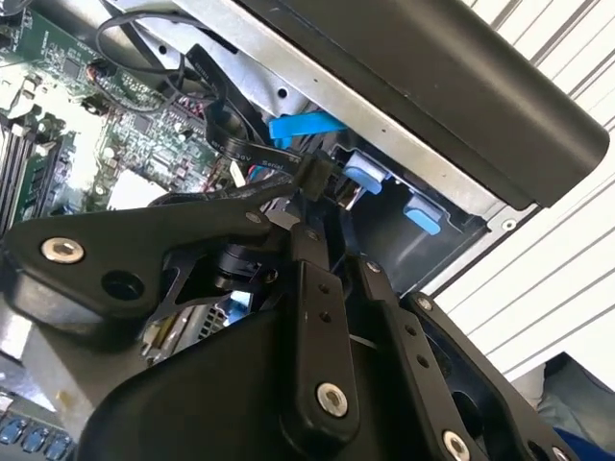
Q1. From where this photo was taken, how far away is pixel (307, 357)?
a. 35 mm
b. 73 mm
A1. b.

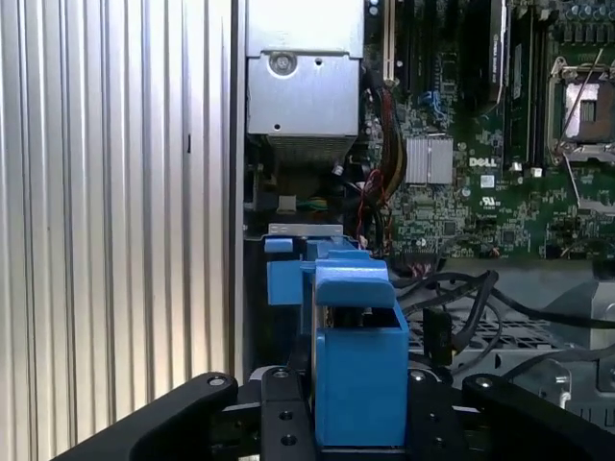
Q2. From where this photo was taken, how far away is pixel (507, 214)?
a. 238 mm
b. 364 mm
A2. b.

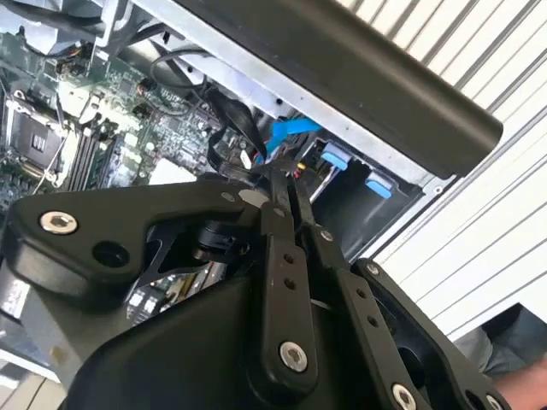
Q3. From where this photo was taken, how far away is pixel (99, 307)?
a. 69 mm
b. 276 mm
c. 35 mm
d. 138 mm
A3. a.

